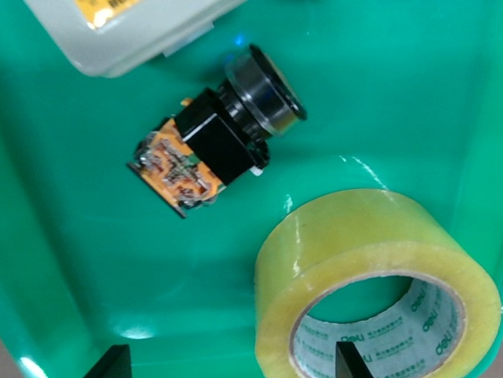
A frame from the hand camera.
fingers to the green tray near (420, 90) how far
(Unit: centimeters) Round it. Answer in a sentence.
Answer:
Distance from the claw tips to the green tray is estimated at 14 centimetres.
If you want to line up with the tape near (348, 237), is it a left or a right move? Answer in a sentence.
Answer:
In the photo, the tape is found to the right of the gripper.
